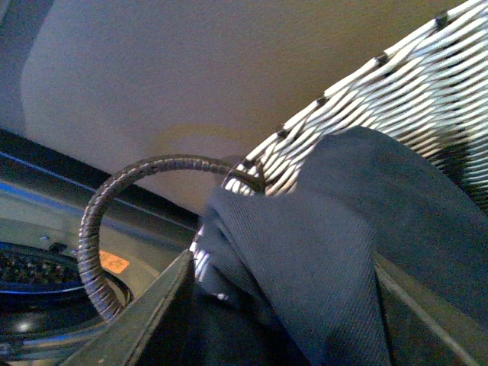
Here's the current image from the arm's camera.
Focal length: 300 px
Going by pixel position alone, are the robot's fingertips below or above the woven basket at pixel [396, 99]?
below
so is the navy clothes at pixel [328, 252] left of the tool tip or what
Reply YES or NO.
NO
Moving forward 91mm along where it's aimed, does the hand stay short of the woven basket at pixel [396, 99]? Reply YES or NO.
YES
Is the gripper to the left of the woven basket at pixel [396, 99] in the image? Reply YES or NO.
YES
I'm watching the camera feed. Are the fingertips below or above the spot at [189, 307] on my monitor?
above
